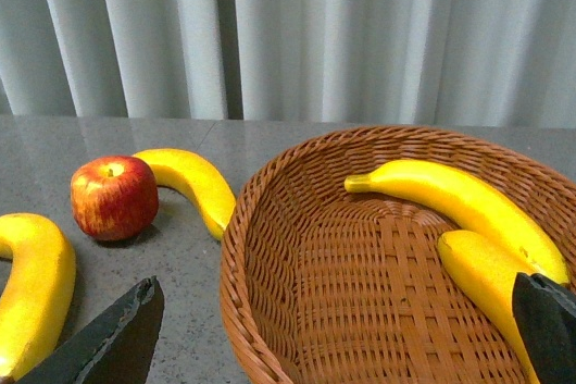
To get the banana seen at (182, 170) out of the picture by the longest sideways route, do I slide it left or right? Right.
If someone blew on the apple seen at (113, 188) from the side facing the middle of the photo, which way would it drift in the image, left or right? Left.
